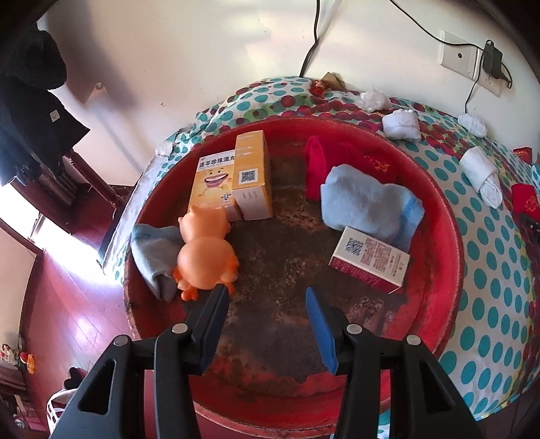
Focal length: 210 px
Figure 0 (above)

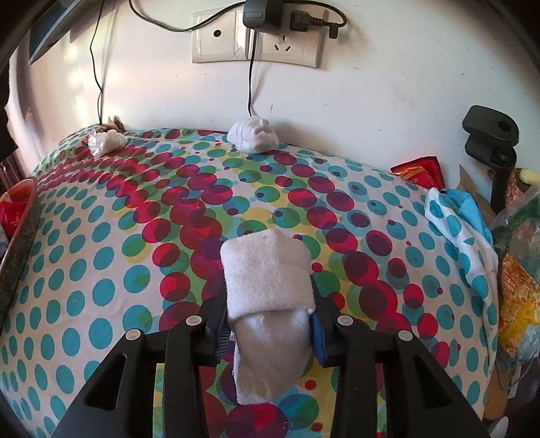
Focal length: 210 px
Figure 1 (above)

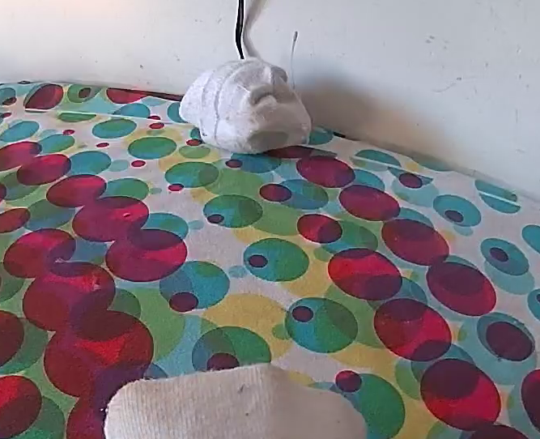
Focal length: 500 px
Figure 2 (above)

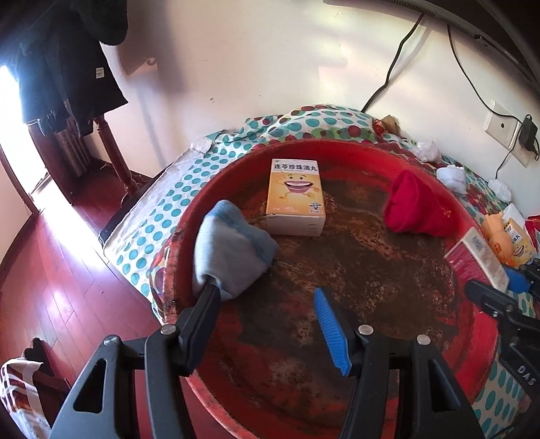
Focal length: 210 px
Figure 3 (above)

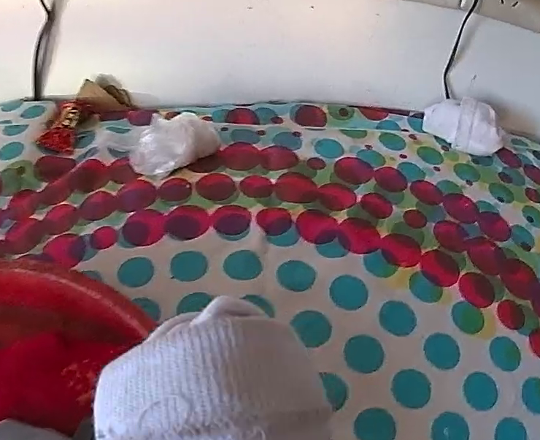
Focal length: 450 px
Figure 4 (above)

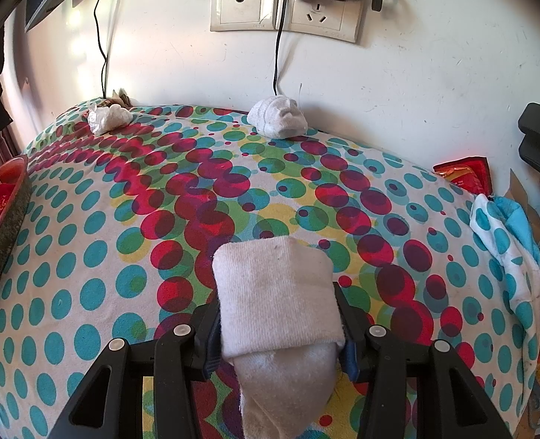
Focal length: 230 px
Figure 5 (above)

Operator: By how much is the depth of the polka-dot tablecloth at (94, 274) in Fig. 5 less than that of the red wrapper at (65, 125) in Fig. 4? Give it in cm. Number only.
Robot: 23.3
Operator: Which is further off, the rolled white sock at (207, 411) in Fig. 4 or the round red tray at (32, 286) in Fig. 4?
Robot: round red tray
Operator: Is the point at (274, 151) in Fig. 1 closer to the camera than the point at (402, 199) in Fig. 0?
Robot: No.
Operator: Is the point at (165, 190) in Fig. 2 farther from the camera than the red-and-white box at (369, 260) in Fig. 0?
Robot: Yes.
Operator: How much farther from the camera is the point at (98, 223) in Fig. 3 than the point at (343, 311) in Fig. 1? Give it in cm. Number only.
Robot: 92.5
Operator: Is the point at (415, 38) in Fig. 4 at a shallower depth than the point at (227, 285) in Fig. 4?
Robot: No.
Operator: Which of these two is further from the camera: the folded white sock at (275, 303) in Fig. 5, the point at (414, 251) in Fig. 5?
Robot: point at (414, 251) in Fig. 5
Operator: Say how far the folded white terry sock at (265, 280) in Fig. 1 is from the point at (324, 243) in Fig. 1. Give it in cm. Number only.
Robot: 9.0
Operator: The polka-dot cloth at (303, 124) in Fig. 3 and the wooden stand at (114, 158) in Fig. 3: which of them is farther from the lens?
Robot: wooden stand
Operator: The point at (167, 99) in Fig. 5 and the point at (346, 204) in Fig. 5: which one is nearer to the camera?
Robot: point at (346, 204) in Fig. 5
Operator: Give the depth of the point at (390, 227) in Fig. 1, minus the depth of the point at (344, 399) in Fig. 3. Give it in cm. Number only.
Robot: 8.0
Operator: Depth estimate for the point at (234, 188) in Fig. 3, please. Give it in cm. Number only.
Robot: 20.9
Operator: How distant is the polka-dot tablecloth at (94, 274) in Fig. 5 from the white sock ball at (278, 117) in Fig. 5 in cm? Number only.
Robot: 20.6
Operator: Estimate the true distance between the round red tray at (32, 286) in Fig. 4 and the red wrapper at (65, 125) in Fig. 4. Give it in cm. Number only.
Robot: 17.7
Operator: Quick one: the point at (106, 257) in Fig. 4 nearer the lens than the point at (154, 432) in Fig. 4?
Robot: No.
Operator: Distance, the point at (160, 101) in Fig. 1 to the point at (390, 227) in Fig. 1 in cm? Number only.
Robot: 38.2
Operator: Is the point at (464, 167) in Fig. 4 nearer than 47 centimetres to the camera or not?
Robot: Yes.
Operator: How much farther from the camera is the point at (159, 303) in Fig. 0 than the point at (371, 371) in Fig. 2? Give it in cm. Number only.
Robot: 3.1
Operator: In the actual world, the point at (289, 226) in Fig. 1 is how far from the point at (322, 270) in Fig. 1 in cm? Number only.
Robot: 4.8
